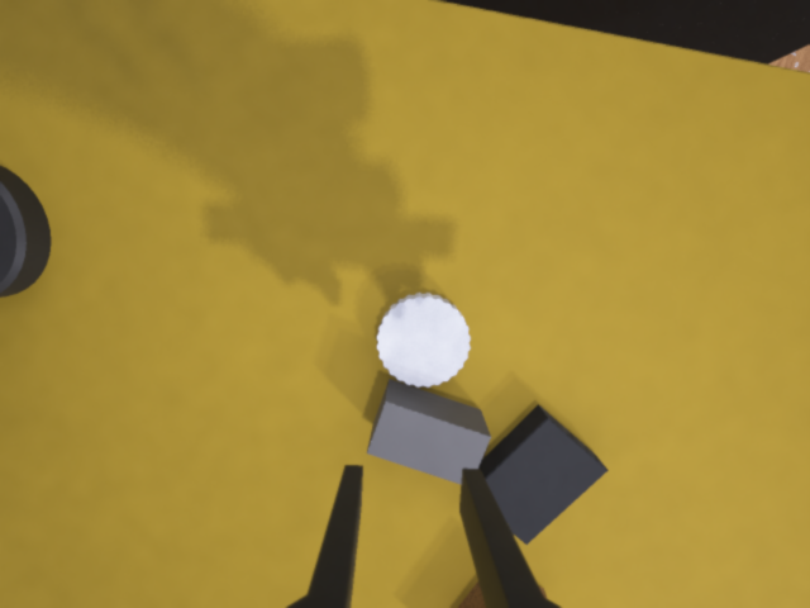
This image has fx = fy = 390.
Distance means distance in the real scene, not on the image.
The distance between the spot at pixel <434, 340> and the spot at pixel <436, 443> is 63 millimetres.
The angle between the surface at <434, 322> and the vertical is 90°.
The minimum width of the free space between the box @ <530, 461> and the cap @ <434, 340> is 62 millimetres.
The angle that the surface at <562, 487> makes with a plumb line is 90°.
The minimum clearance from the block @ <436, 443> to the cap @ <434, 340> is 6 millimetres.
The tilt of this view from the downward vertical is 10°.
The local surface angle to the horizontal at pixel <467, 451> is 0°.
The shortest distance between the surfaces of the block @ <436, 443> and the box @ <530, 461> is 12 millimetres.
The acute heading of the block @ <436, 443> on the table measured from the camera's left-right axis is 19°.
